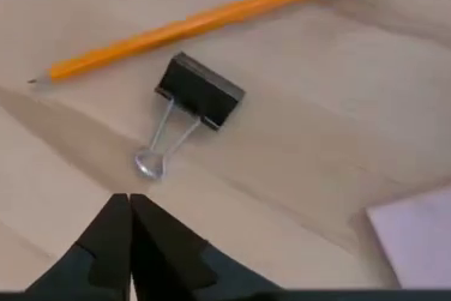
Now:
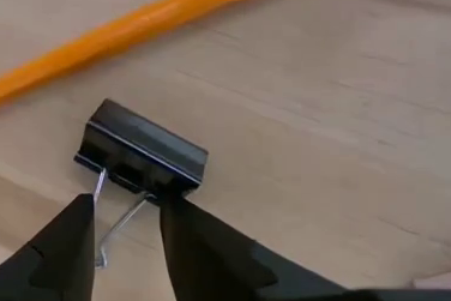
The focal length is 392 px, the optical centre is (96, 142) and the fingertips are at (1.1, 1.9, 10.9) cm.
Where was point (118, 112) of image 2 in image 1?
[188, 61]
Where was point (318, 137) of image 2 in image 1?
[310, 101]
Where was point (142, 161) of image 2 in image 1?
[198, 96]
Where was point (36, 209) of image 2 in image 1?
[112, 145]
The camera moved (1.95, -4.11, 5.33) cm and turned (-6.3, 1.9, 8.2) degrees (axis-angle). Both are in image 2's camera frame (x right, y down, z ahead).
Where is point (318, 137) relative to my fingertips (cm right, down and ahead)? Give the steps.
Match in image 1: (310, 101)
Lens distortion: small
Without the rotation = (310, 101) rotated by (6.3, -1.9, -8.2) degrees = (287, 28)
Shift in y = 28 − 137 = -109 px
Pixels from centre = 28 − 142 = -114 px
Depth = (focal length × move down − pixels from centre × move ahead) / shift = (392 × (-4.11) − (-114) × 5.33) / (-109) = (-1611.12 − (-607.62)) / (-109) = -1003.5 / (-109) = 9.2 cm
Right of the camera = (x − centre x) × depth / focal length = (318 − 96) × 9.2 / 392 = 5.2 cm
Down from the camera = (y − centre y) × depth / focal length = (137 − 142) × 9.2 / 392 = -0.1 cm
Offset = (right, down, depth) − fingertips = (5.2, -0.1, 9.2) − (1.1, 1.9, 10.9) = (4.1, -2.0, -1.7) cm
Between the fingers? no
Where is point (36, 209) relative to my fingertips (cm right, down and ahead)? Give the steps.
Match in image 1: (112, 145)
Lens distortion: small
Without the rotation = (112, 145) rotated by (6.3, -1.9, -8.2) degrees = (96, 101)
Shift in y = 101 − 209 = -108 px
Pixels from centre = 101 − 142 = -41 px
Depth = (focal length × move down − pixels from centre × move ahead) / shift = (392 × (-4.11) − (-41) × 5.33) / (-108) = (-1611.12 − (-218.53)) / (-108) = -1392.59 / (-108) = 12.9 cm
Right of the camera = (x − centre x) × depth / focal length = (36 − 96) × 12.9 / 392 = -2.0 cm
Down from the camera = (y − centre y) × depth / focal length = (209 − 142) × 12.9 / 392 = 2.2 cm
Offset = (right, down, depth) − fingertips = (-2.0, 2.2, 12.9) − (1.1, 1.9, 10.9) = (-3.1, 0.3, 2.0) cm
Between the fingers? no
